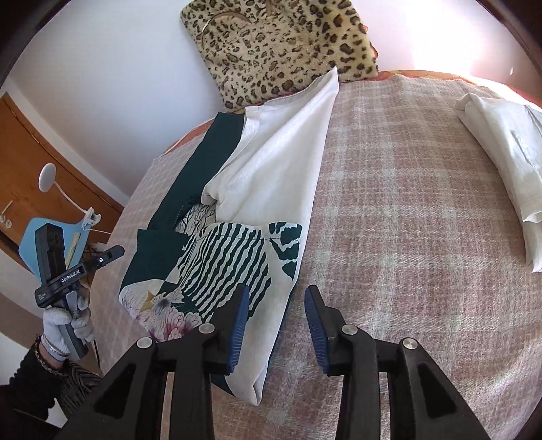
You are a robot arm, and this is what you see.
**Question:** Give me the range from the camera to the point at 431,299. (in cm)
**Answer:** roughly 9.6 centimeters

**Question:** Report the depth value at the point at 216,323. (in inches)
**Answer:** roughly 3.4 inches

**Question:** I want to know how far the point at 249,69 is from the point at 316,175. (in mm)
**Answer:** roughly 356 millimeters

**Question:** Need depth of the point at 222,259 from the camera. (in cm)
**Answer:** roughly 17.3 centimeters

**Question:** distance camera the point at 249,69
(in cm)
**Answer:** roughly 34.6 centimeters

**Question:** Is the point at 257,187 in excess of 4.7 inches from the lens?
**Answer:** yes

